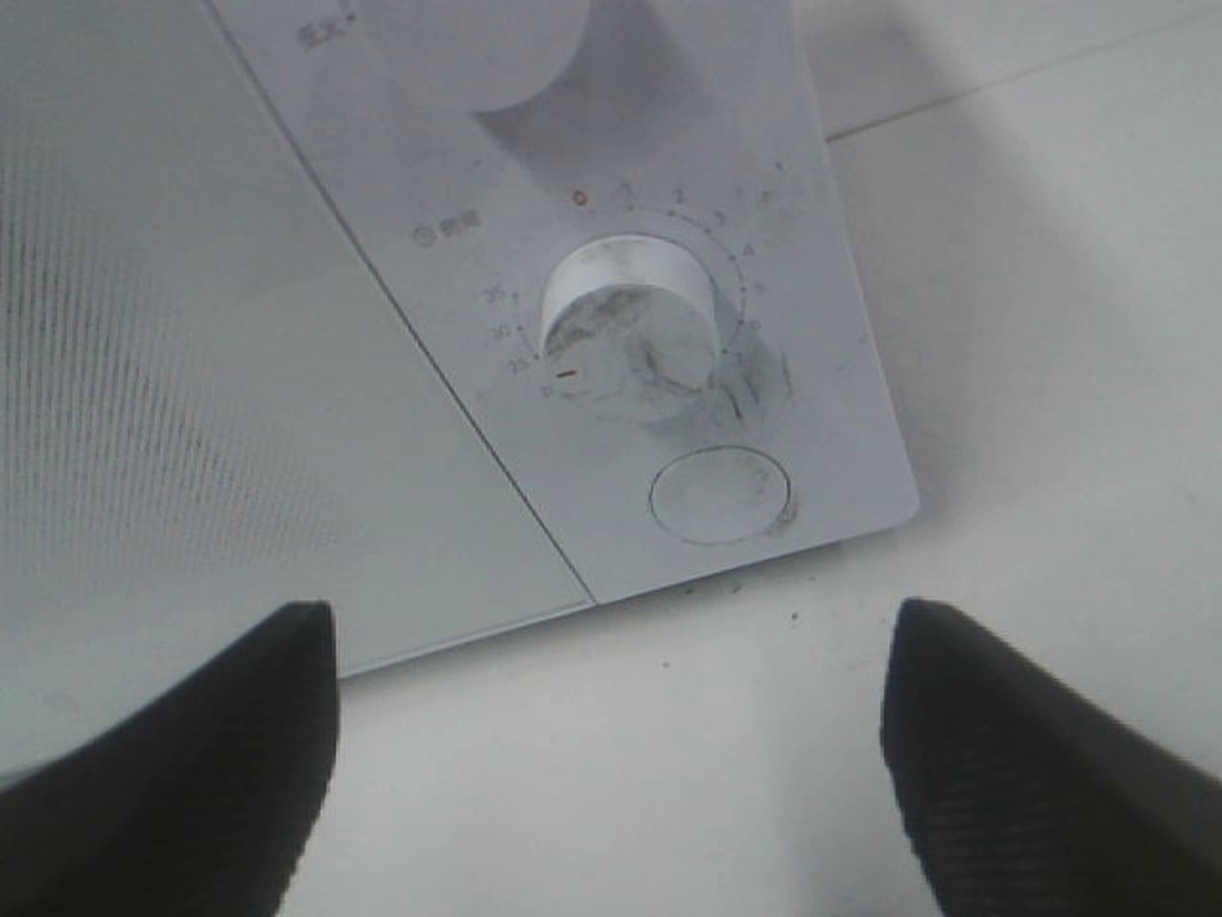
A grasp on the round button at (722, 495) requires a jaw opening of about 3.5 cm.
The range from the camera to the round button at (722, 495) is 24.3 cm.
